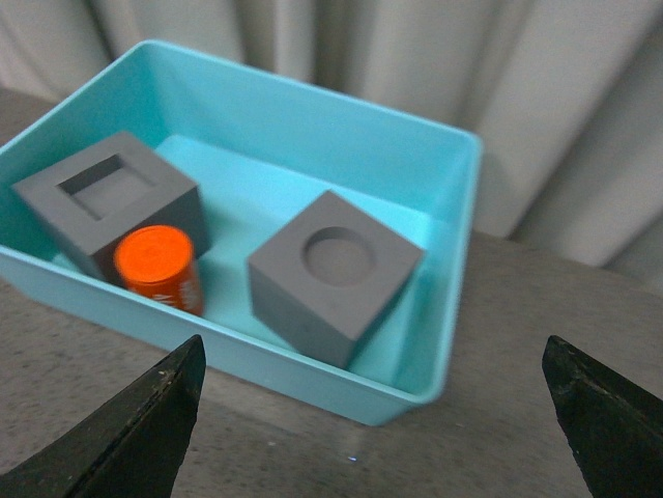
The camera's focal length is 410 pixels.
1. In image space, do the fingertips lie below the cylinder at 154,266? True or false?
true
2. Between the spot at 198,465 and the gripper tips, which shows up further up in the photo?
the gripper tips
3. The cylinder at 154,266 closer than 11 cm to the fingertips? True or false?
false
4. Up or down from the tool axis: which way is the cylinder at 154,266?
down
